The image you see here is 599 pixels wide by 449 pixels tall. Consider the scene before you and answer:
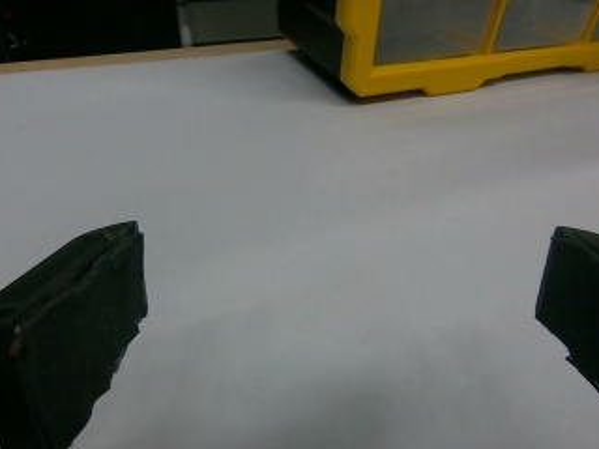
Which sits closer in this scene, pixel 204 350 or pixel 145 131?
pixel 204 350

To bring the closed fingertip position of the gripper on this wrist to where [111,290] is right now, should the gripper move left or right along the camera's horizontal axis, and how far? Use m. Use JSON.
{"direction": "left", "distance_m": 0.046}

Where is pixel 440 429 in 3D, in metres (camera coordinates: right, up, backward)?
(0.045, -0.066, -0.129)

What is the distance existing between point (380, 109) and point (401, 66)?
37 mm

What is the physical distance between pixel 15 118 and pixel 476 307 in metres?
0.31

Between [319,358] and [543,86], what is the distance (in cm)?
34.8

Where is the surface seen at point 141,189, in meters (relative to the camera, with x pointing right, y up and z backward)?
(-0.085, 0.019, -0.220)

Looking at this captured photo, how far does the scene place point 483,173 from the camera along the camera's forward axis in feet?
0.81

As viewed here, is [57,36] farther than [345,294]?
Yes

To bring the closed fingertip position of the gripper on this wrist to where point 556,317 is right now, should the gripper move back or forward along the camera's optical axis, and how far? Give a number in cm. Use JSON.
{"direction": "back", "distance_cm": 3.2}

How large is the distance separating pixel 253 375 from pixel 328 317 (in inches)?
1.47

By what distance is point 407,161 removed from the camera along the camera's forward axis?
25.4 cm

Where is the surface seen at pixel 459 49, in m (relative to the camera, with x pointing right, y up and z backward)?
(0.132, 0.144, -0.332)

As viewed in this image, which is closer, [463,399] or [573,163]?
[463,399]

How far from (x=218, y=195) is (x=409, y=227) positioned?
10.1cm

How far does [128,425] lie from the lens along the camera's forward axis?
12.6 centimetres

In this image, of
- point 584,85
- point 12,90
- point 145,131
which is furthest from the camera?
point 584,85

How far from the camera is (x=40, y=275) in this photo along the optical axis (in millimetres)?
68

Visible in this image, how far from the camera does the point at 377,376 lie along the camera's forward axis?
0.464ft

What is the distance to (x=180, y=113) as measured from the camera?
292mm

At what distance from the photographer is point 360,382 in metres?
0.14

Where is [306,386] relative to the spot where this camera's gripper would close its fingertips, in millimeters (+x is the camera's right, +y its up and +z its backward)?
(-8, -48, -25)

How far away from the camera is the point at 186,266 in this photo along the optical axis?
17.8 cm

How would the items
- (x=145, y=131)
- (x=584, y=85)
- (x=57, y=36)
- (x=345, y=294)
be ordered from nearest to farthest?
(x=345, y=294) < (x=145, y=131) < (x=584, y=85) < (x=57, y=36)

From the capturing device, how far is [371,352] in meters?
0.15

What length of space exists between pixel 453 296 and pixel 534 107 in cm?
23.4

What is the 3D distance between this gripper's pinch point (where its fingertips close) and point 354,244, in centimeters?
8.2
